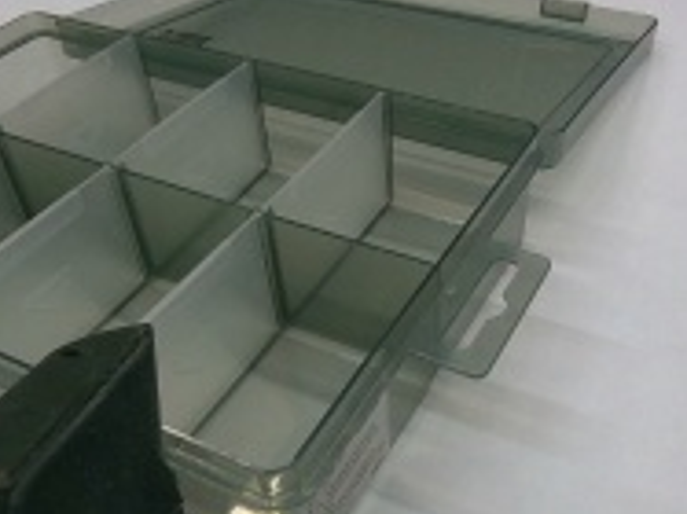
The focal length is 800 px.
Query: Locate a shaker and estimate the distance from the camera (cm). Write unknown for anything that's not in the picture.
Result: unknown
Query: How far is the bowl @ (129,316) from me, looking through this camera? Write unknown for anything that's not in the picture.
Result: unknown
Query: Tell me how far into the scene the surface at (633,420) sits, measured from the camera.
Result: 19.1 cm
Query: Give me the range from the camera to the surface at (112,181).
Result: 21.8 cm
